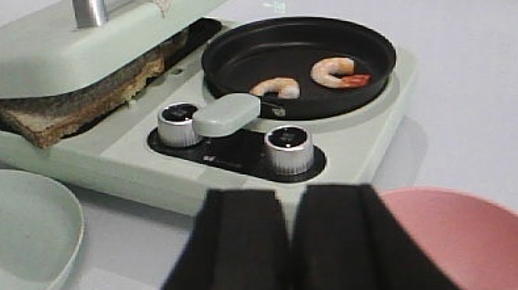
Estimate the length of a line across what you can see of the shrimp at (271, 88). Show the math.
True size ≈ 4.0 cm
Edge pixels: (251, 88), (299, 88)
Apparent size = 299 − 251 = 48 px
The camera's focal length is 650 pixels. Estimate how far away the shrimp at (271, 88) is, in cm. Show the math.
Depth = focal length × true size ÷ apparent size = 650 × 4.0 ÷ 48 = 54.2 cm
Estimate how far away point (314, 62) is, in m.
0.583
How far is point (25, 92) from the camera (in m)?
0.457
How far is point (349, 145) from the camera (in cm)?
45.4
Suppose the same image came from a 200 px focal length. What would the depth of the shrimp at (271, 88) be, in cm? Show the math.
Depth = focal length × true size ÷ apparent size = 200 × 4.0 ÷ 48 = 16.7 cm
